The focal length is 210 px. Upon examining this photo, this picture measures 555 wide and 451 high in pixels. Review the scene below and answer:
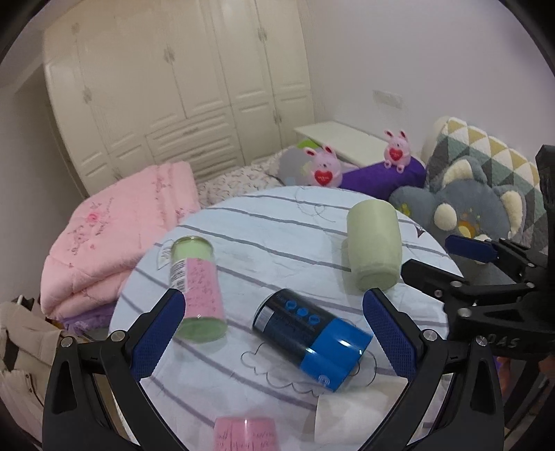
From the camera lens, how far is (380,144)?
1.17 metres

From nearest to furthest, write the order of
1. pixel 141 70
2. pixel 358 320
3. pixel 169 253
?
pixel 358 320, pixel 169 253, pixel 141 70

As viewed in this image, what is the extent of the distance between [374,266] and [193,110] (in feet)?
6.05

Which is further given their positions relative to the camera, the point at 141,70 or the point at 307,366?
the point at 141,70

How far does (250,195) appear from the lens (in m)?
0.46

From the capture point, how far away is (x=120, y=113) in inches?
49.73

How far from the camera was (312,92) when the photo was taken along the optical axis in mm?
1724

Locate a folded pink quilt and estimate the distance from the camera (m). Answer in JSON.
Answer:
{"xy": [114, 236], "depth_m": 0.720}

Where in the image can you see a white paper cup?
(357, 416)

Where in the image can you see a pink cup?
[245, 434]

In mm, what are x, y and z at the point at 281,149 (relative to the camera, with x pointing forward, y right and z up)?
(2017, 82, 788)

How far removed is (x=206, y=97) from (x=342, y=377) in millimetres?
1927

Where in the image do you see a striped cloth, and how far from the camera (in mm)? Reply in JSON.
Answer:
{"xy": [264, 243], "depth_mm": 342}

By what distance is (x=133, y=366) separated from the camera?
0.176 ft

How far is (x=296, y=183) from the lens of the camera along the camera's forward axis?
1.17 meters

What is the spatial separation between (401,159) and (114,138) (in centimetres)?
206.2

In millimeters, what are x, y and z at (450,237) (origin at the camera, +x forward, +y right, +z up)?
(153, 172, -9)

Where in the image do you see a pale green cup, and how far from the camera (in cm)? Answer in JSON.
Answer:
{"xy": [375, 255], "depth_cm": 22.0}

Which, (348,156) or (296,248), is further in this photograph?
(348,156)

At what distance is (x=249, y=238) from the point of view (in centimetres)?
35.6

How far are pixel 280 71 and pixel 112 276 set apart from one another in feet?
6.40

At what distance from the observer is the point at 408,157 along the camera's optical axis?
68.6 centimetres
